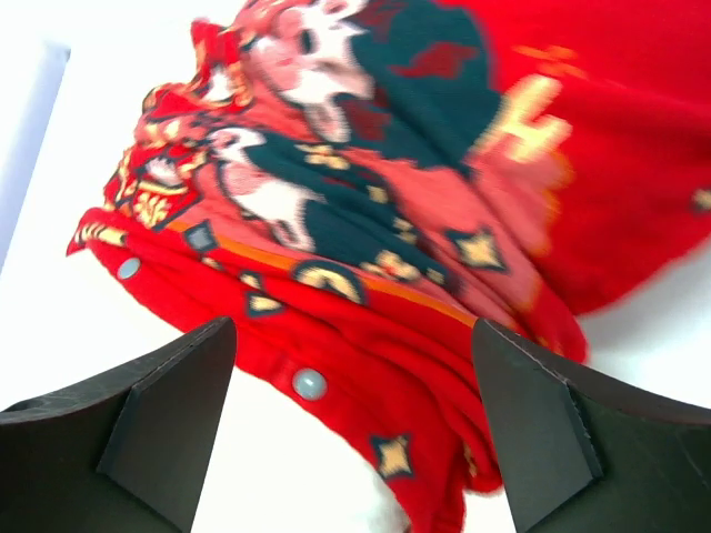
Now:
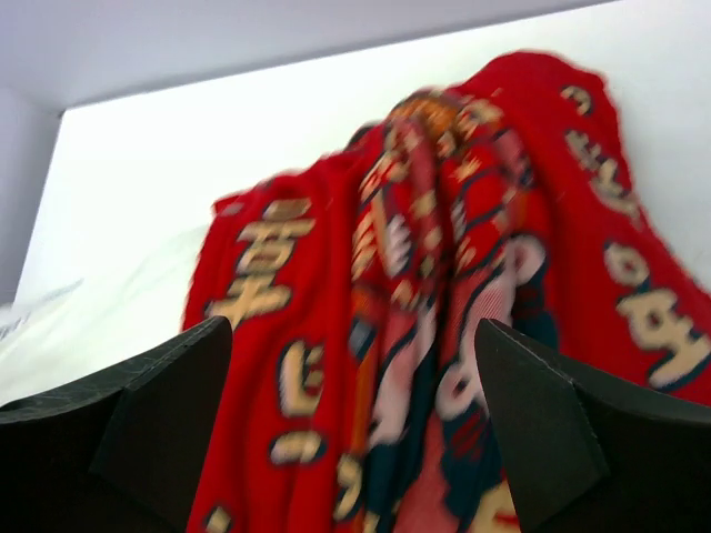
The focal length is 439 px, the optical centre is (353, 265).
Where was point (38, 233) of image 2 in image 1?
[42, 161]
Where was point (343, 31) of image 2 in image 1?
out of view
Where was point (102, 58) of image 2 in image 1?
out of view
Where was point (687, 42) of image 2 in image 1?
out of view
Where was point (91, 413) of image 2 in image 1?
on the gripper
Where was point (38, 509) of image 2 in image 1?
on the gripper
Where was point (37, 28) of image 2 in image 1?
out of view
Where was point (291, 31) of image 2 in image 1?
out of view
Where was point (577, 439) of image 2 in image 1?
on the gripper
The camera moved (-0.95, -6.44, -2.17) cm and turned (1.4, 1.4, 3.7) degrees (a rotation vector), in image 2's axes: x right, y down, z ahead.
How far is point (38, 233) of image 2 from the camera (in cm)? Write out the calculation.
In image 1: (42, 161)
Lens distortion: small
Corrected for the turn = (42, 161) rotated by (-1.4, -1.4, -3.7) degrees = (21, 191)
Shift in y = 191 - 233 = -42 px
Pixels from centre = 191 - 265 = -74 px
Depth = (focal length * move down - pixels from centre * move ahead) / shift = (439 * (-6.44) - (-74) * (-2.17)) / (-42) = (-2827.16 - 160.58) / (-42) = -2987.74 / (-42) = 71.1 cm
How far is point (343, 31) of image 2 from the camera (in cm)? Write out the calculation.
In image 1: out of view, so can't triangulate
Depth: about 53.8 cm
